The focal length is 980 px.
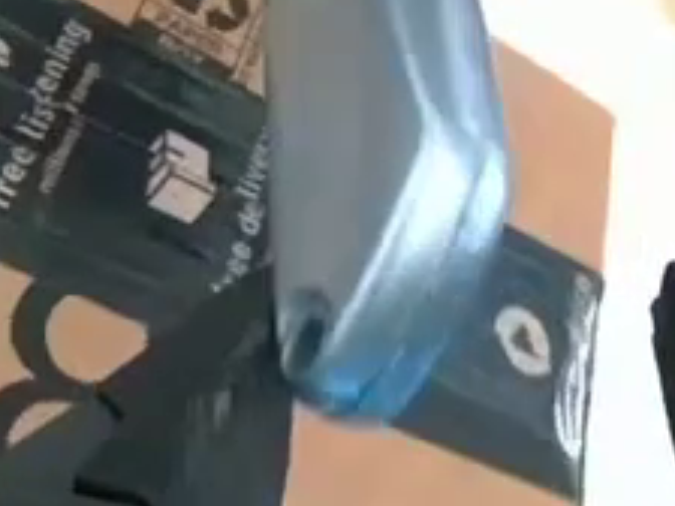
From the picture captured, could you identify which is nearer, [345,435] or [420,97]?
[420,97]

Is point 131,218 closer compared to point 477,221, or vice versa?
point 477,221

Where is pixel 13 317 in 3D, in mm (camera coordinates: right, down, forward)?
(-64, 12, 201)

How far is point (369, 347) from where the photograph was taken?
10.1cm

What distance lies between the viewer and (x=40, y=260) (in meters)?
0.207

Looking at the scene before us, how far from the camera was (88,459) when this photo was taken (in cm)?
7.2

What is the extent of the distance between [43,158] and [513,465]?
0.441 ft

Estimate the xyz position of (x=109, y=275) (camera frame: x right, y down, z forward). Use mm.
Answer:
(-48, 4, 214)

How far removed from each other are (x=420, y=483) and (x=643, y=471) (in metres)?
0.202

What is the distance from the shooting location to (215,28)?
252 millimetres

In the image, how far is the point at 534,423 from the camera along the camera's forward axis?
256 millimetres

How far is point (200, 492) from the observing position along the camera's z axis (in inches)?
2.96

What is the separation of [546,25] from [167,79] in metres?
0.296

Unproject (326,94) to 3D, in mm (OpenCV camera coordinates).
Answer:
(-1, -20, 120)

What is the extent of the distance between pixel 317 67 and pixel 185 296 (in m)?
0.108

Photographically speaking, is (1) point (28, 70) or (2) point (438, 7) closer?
(2) point (438, 7)

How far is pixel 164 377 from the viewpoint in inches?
3.28

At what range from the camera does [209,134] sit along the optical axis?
23.9 centimetres

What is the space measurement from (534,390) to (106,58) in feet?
0.450

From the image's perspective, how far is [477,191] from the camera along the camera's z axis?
0.108 meters

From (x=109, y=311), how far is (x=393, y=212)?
0.119 meters
